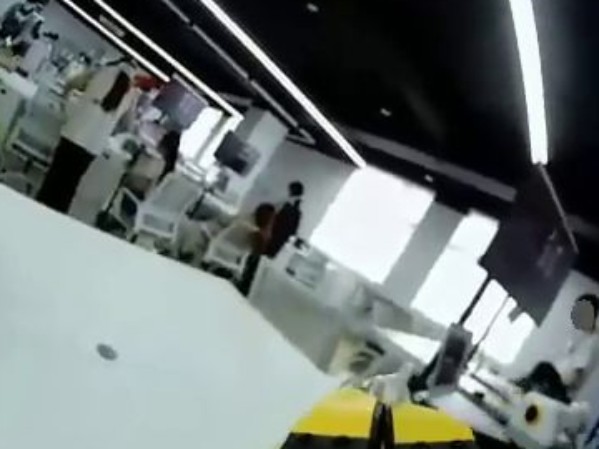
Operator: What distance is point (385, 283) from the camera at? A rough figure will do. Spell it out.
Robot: seventeen feet
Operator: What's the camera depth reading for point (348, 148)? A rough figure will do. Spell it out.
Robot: nineteen feet
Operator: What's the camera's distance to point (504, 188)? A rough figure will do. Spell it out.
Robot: thirteen feet
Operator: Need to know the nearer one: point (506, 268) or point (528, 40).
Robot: point (506, 268)
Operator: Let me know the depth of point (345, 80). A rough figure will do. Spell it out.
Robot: thirteen feet
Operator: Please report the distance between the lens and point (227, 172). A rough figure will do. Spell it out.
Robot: thirteen feet
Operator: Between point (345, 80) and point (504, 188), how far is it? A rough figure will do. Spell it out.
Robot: eight feet
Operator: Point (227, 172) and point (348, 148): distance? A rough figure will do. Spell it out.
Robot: eight feet
